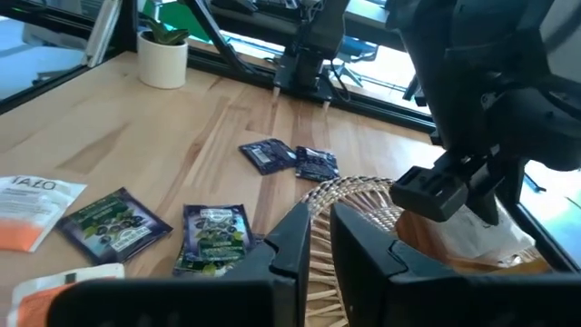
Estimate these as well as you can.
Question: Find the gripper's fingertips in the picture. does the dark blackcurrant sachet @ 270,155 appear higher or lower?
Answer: higher

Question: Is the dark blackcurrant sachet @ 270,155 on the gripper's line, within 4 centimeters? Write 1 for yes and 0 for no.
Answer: 0

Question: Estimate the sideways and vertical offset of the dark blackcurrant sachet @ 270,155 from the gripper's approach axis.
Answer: left by 4.7 centimeters and down by 7.9 centimeters

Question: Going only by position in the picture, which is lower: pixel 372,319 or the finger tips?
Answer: pixel 372,319

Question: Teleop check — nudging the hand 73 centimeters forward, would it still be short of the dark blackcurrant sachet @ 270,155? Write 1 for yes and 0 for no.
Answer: 0

